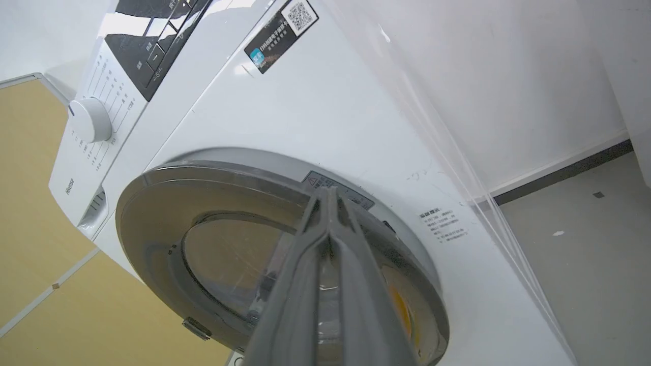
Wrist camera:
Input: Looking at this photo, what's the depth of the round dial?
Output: 30.2 centimeters.
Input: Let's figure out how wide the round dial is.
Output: 5.1 centimeters.
